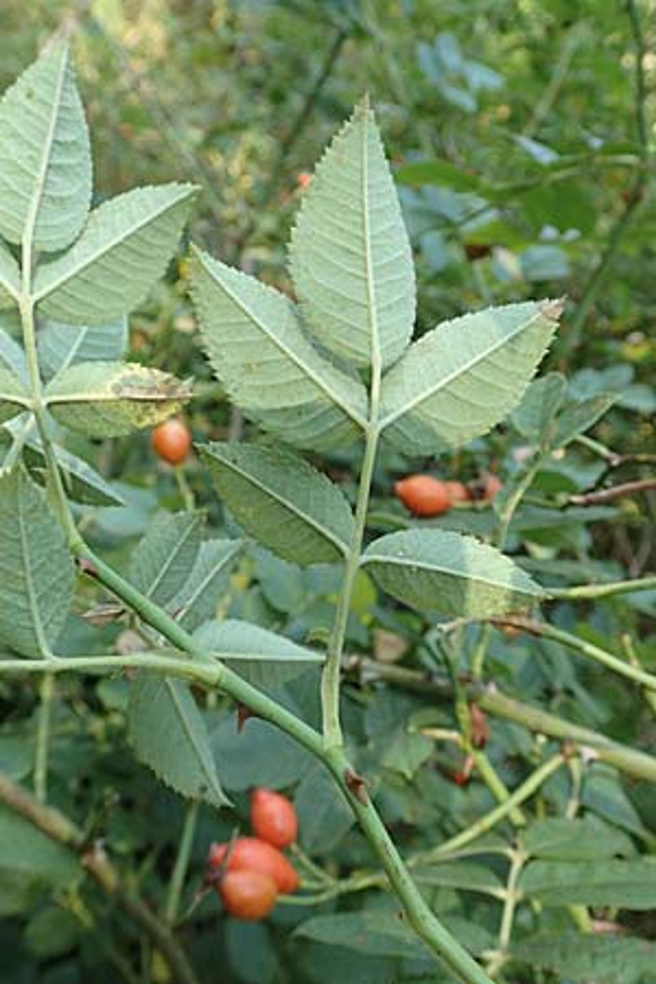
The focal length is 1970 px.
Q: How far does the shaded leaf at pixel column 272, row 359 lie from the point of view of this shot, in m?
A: 0.264
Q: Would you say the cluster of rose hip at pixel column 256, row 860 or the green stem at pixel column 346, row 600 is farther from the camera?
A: cluster of rose hip
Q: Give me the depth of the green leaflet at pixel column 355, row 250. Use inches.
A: 10.3
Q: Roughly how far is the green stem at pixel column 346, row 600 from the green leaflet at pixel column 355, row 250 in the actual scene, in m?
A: 0.049
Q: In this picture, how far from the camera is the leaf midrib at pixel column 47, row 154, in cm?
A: 26.4
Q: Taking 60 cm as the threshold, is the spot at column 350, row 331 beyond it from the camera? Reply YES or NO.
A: NO.
